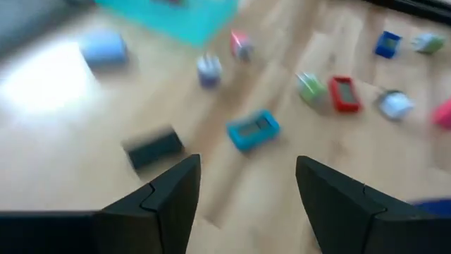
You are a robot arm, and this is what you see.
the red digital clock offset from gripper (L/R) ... 19.1 centimeters right
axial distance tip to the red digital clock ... 29.4 centimeters
